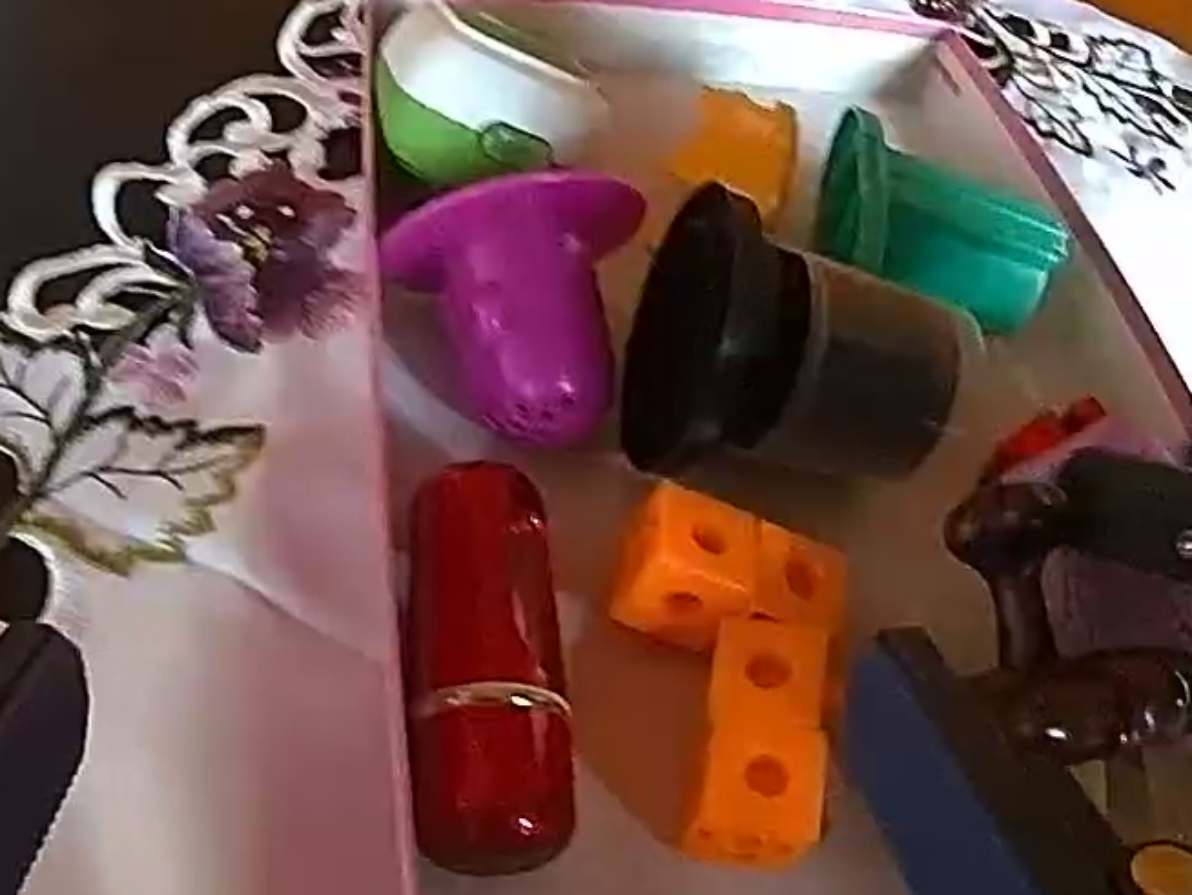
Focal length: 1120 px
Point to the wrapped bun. not in view
Locate a pink-rimmed tray with one point. (396, 770)
Where in the image do you see a purple funnel, and how far from the camera (in inches)? (514, 285), 8.5 in
Give a pixel on the black-lidded jar, and its distance along the optical axis in inches. (790, 339), 7.8 in
